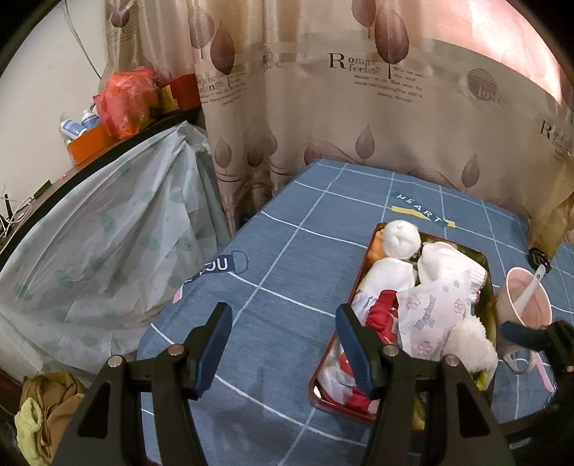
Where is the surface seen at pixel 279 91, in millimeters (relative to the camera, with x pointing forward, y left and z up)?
(426, 9, 366)

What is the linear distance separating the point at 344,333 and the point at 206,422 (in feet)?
0.59

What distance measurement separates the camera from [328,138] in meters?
0.52

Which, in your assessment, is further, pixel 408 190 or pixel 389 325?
pixel 408 190

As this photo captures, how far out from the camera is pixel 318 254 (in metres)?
0.31

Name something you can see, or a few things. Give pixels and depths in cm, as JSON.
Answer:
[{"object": "blue checked cloth", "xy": [280, 265], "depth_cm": 30.4}]

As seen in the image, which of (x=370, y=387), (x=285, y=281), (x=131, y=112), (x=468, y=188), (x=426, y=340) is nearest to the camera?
(x=370, y=387)

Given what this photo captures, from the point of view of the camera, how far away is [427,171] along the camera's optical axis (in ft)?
1.40

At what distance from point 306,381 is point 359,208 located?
30.8 centimetres

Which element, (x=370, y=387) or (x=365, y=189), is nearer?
(x=370, y=387)

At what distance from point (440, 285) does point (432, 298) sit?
1.9 centimetres

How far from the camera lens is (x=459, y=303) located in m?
0.15

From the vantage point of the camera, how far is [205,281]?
285mm

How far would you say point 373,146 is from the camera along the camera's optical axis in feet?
1.51

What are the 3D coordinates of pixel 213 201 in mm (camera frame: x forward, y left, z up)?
(731, 242, 160)

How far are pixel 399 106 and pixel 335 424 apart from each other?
547mm

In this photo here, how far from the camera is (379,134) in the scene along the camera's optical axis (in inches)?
16.96

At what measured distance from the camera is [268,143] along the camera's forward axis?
0.54 metres
